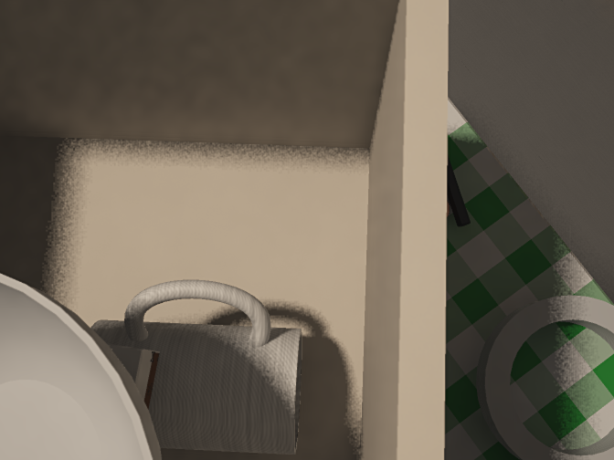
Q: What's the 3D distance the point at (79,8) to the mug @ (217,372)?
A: 186mm
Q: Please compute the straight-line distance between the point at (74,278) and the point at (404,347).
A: 287mm
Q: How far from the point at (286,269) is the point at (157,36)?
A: 180mm
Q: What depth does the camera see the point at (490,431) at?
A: 413mm
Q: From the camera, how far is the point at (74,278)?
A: 434mm
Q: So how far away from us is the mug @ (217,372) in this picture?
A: 355mm
